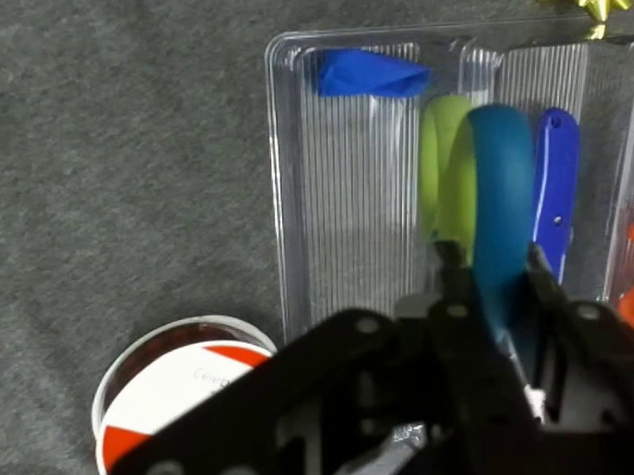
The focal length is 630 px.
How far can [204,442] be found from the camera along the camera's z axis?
0.092 meters

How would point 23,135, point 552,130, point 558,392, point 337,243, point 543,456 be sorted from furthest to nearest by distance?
point 337,243 → point 552,130 → point 23,135 → point 558,392 → point 543,456

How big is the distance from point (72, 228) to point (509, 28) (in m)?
0.241

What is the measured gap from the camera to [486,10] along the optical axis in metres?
0.329

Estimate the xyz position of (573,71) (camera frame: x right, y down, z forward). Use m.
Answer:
(0.131, -0.086, 0.312)

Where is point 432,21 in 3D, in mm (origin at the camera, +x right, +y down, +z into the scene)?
(60, -111, 319)

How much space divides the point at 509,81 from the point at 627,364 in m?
0.236

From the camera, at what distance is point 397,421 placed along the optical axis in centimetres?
12.4

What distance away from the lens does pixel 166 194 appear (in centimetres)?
29.9

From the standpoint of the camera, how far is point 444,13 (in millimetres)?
319

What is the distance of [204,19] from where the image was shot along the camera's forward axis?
27.6 cm

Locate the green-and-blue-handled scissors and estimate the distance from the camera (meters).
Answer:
[501, 183], 0.143 meters

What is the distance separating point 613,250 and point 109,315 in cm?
25.8

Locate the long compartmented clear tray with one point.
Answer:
[360,206]

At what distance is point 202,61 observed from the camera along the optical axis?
0.282 meters

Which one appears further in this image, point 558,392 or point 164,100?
point 164,100

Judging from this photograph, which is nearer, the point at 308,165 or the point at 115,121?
the point at 115,121

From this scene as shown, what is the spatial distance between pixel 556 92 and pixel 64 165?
0.237 meters

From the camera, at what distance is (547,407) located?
130mm
